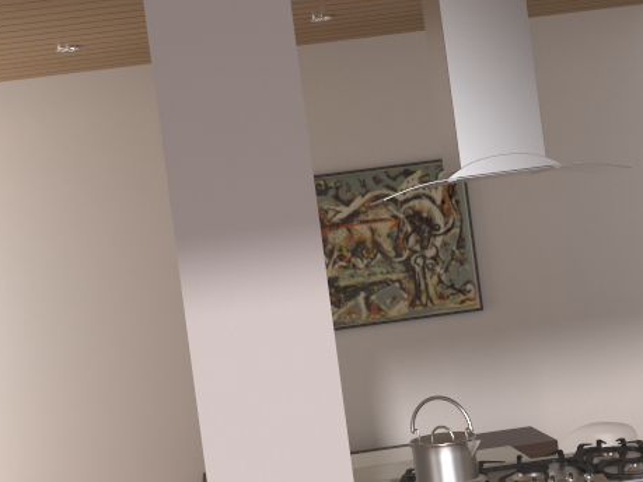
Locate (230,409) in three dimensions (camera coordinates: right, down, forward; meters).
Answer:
(-0.25, 0.46, 3.40)

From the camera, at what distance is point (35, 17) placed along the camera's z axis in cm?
485

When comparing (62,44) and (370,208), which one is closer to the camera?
(62,44)

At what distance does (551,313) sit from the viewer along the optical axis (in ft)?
21.3

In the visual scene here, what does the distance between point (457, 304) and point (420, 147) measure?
32.7 inches

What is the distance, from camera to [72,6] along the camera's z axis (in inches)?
187

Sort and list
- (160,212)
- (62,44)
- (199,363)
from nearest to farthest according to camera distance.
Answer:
(199,363) < (62,44) < (160,212)

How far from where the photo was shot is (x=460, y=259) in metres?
6.42

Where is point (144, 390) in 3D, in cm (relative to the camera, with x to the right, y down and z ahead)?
(-90, 76, 629)

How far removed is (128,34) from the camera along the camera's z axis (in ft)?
17.9

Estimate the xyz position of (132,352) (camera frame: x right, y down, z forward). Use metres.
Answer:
(-0.96, 0.57, 6.28)

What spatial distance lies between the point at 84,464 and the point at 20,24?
7.83ft

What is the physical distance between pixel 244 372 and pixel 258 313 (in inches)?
6.5

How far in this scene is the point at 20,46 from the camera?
5400 mm

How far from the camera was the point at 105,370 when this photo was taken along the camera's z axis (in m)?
6.27

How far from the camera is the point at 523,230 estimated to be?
647 centimetres

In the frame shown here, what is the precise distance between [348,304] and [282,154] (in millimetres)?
3012

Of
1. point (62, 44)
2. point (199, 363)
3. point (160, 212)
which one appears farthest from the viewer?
point (160, 212)

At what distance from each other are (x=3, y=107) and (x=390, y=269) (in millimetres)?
2129

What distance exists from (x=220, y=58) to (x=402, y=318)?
3.19 m

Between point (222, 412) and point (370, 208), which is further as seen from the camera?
point (370, 208)

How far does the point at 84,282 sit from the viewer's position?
20.6 ft

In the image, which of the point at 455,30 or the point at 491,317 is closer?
the point at 455,30
